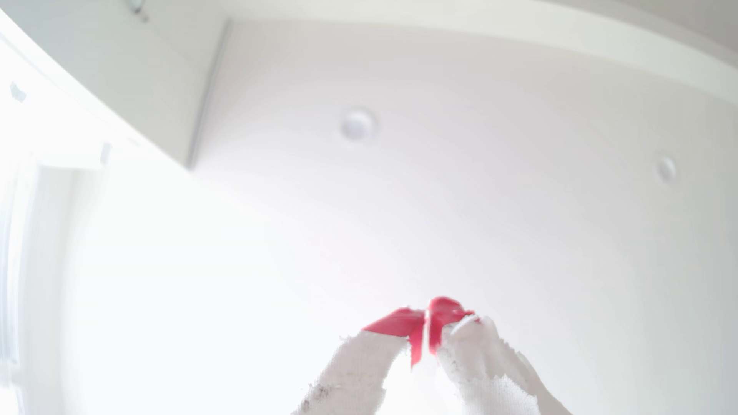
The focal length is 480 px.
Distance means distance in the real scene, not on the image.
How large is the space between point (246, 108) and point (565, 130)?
56.3cm

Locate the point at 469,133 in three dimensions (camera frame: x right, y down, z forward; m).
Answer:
(0.137, -0.142, 0.782)

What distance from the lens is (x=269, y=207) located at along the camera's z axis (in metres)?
0.753

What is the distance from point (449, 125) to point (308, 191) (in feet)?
0.846

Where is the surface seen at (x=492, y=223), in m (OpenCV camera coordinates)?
(0.172, 0.009, 0.764)

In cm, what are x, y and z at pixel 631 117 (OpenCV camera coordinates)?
(48.0, -19.8, 80.0)

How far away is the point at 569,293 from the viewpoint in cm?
75.2

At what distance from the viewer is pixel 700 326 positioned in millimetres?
748

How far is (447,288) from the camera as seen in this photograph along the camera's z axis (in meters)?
0.747

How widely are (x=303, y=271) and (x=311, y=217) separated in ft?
0.288

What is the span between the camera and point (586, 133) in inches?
31.15

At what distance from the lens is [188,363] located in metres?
0.713

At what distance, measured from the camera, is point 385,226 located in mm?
756

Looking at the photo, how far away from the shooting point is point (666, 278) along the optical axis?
0.760m

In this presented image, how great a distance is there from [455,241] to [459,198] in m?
0.070

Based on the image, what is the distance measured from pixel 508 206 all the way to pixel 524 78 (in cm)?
24.0

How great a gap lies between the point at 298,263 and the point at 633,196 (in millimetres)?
612

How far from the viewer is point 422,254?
75.3cm
